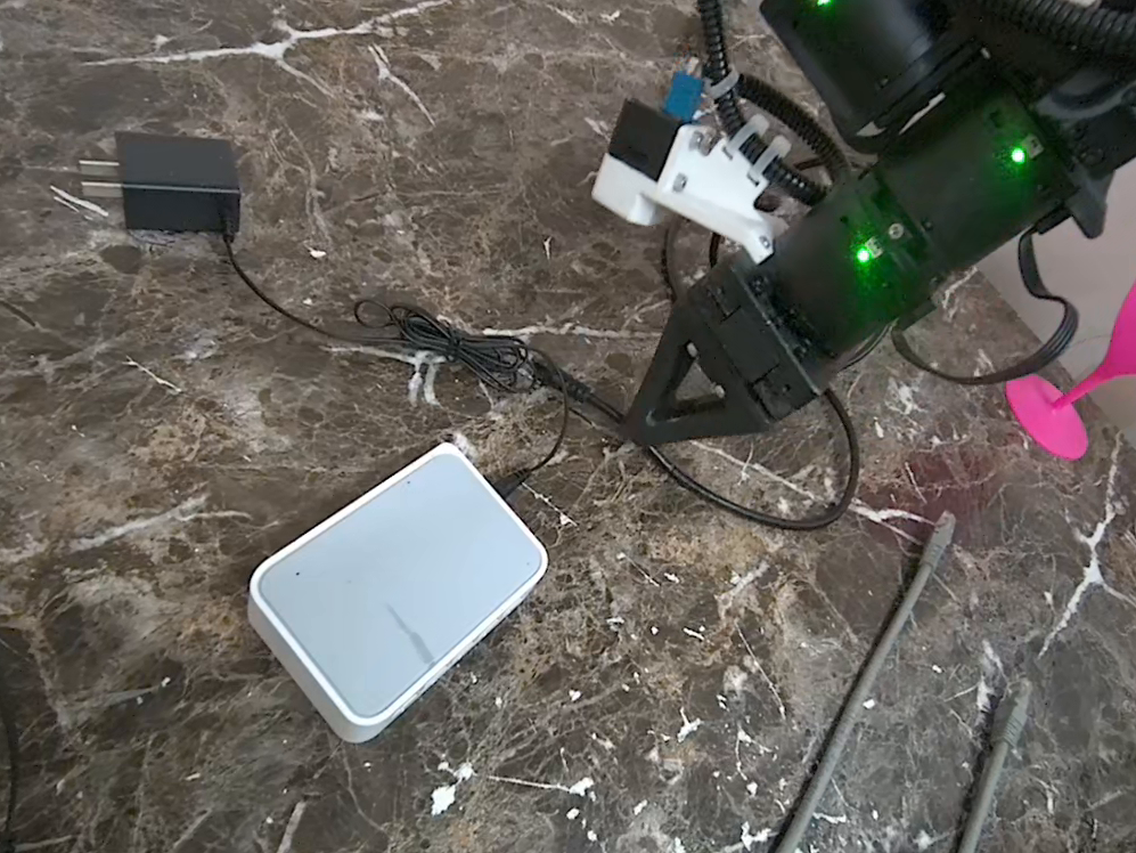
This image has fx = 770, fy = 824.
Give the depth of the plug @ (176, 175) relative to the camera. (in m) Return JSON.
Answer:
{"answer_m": 0.34}
